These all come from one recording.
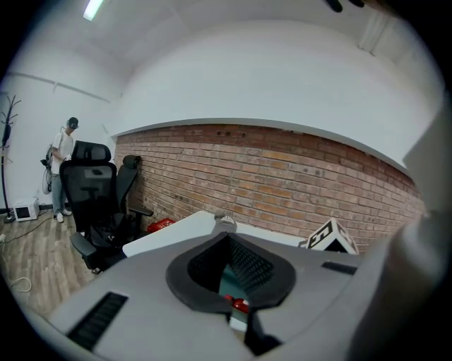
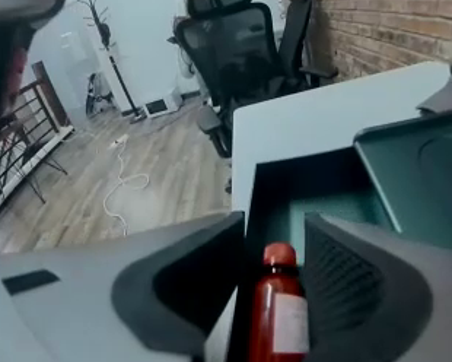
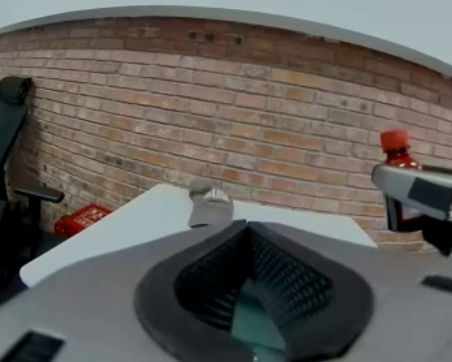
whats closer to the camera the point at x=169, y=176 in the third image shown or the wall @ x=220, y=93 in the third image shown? The wall @ x=220, y=93 in the third image shown.
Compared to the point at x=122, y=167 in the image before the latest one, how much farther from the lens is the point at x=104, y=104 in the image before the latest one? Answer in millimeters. 1420 millimeters.
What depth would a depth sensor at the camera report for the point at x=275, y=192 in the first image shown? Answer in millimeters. 663 millimeters.
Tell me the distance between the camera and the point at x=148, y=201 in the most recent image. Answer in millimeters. 678 millimeters.
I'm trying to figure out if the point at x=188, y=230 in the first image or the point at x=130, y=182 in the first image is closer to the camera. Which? The point at x=188, y=230 in the first image.
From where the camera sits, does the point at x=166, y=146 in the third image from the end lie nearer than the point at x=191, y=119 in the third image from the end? No.
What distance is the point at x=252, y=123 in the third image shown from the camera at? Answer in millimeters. 713 millimeters.
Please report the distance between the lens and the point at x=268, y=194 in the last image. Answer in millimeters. 785 millimeters.
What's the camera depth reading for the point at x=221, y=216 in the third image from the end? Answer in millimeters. 602 millimeters.
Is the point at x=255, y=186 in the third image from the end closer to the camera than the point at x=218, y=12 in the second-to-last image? Yes.
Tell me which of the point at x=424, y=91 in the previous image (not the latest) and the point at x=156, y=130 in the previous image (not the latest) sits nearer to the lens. The point at x=424, y=91 in the previous image (not the latest).
